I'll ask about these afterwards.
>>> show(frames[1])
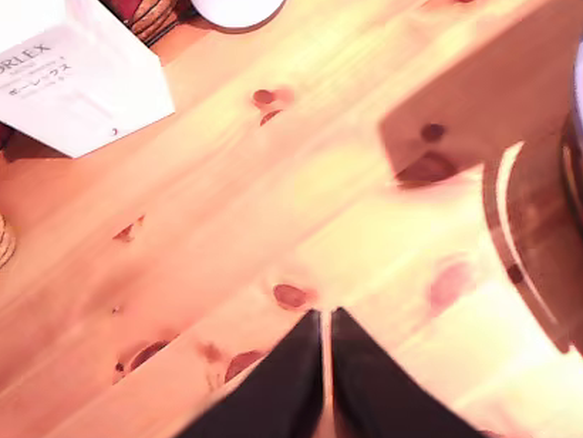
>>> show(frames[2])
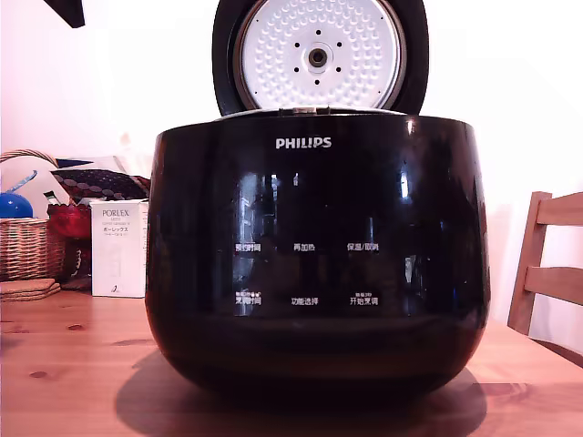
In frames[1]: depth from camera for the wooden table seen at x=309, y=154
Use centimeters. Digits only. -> 41.7
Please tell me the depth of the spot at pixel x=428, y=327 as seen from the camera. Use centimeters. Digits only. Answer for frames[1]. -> 37.8
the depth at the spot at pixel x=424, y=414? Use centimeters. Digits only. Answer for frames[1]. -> 9.0
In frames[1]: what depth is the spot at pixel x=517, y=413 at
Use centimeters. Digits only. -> 35.9
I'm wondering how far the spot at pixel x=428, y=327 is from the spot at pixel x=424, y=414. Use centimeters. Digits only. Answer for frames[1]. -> 29.7
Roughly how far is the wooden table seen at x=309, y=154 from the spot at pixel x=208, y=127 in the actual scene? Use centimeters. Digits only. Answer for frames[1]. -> 7.4
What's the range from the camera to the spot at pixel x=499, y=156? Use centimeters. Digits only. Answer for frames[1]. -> 39.2
